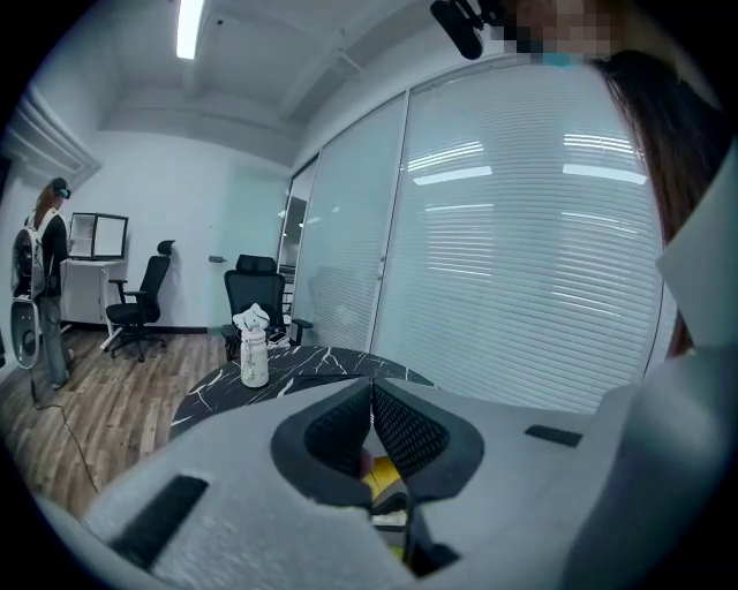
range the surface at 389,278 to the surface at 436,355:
41.0 cm
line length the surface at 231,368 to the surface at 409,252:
83.3 cm
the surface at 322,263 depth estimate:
128.1 cm
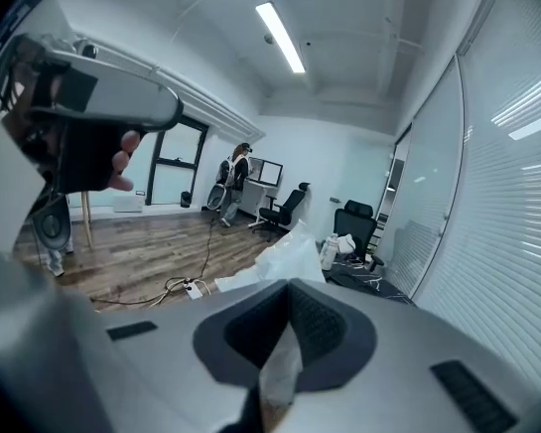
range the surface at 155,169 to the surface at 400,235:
353.6 cm
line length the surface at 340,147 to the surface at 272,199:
166.6 cm
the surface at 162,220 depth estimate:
220.8 cm
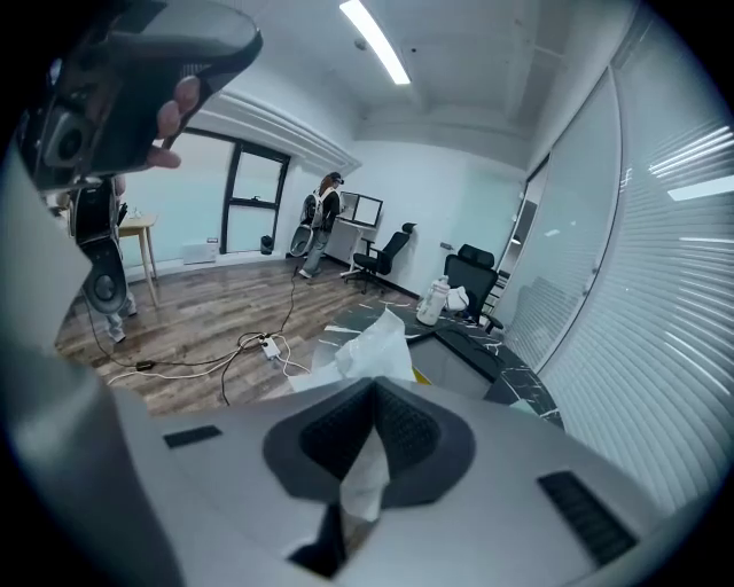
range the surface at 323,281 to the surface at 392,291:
116.9 cm
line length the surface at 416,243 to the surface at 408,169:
125.8 cm
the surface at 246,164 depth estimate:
187.6 cm
